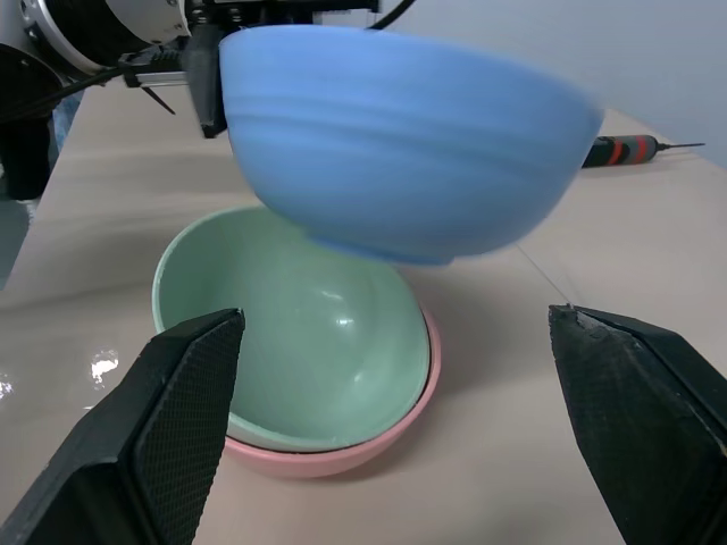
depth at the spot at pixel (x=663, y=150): 56.5 centimetres
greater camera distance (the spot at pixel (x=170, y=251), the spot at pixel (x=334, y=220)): The spot at pixel (x=170, y=251)
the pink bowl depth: 17.2 centimetres
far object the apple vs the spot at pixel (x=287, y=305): Apple not found
